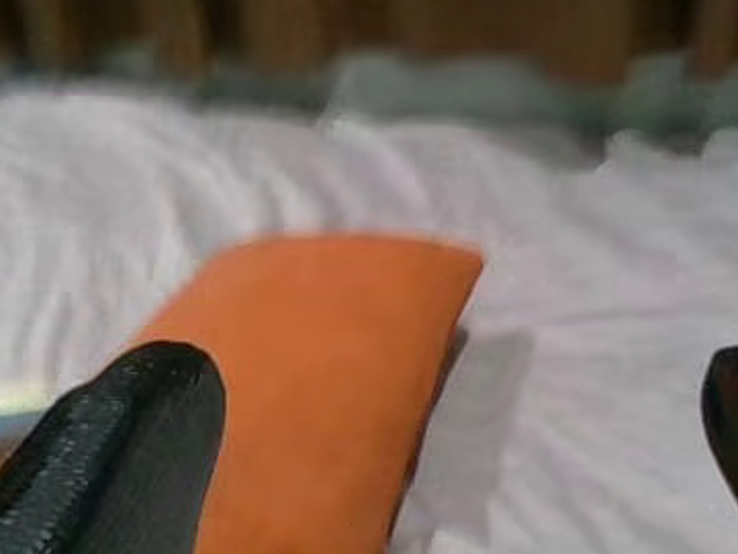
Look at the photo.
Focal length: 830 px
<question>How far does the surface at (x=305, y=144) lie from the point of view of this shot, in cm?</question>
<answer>about 104.3 cm</answer>
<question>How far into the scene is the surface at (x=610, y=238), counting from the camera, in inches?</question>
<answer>about 31.5 in</answer>
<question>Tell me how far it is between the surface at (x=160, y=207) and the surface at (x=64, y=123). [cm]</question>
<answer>about 31.0 cm</answer>
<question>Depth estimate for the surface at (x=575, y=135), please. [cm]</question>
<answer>about 101.8 cm</answer>
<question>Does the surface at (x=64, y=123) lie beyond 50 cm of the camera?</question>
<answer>yes</answer>
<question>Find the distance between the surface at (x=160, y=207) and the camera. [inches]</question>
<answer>about 35.9 in</answer>
